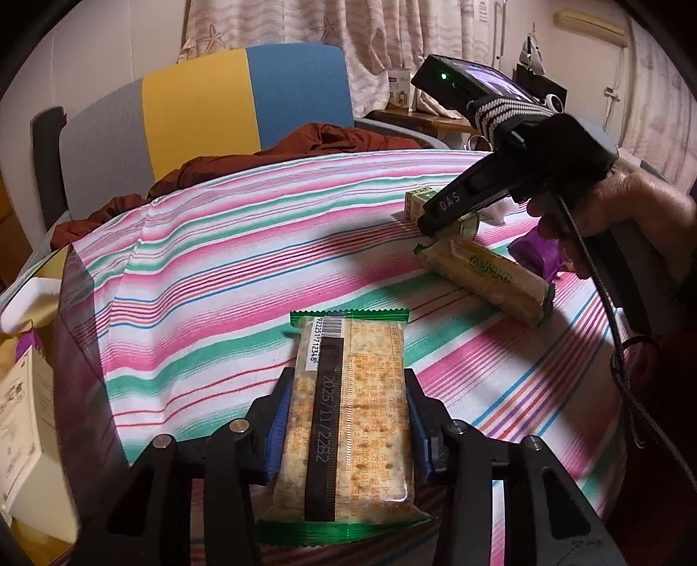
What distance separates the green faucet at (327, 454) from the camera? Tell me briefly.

I don't see any green faucet in this image.

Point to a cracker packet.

(353, 348)

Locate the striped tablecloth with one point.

(218, 261)

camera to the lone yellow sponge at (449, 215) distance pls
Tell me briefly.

I can't find the lone yellow sponge in this picture.

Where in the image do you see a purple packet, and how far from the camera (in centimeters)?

(538, 253), 19.1 cm

